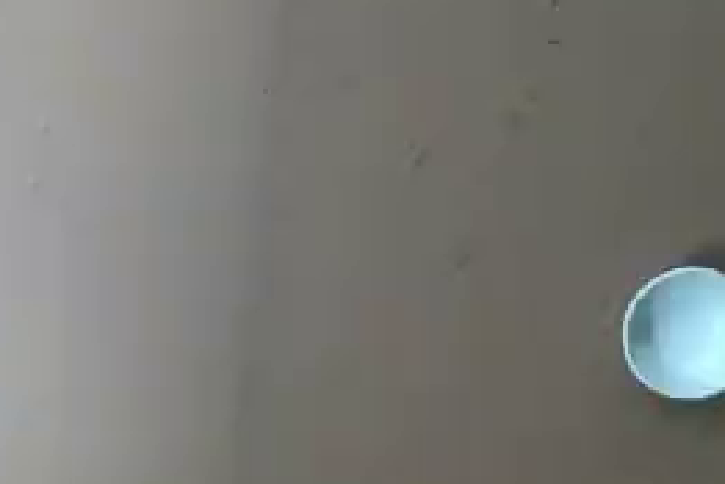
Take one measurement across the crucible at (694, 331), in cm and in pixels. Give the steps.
Actual span ≈ 6.8 cm
Edges: (694, 264), (694, 402)
Span in the image = 402 − 264 = 138 px
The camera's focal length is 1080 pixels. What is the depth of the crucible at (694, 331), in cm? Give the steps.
Depth = focal length × actual span / span in the image = 1080 × 6.8 / 138 = 53.2 cm
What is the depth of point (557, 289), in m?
0.544
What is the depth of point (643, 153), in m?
0.530
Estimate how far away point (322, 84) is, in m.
0.538
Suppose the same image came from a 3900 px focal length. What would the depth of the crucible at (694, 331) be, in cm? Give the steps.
Depth = focal length × actual span / span in the image = 3900 × 6.8 / 138 = 192.2 cm
